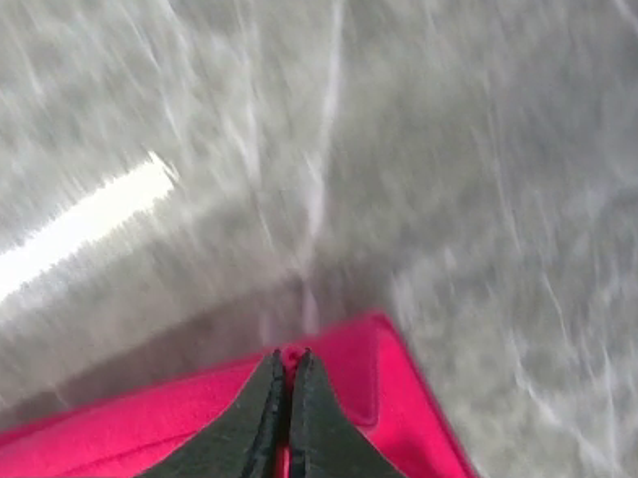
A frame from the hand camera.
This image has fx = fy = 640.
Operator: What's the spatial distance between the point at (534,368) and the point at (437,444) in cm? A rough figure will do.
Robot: 4
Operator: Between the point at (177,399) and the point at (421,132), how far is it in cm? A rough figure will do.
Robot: 12
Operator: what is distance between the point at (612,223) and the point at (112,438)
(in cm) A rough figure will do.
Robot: 18
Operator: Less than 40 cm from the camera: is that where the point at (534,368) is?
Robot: yep
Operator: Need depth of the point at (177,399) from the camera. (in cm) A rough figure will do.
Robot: 22
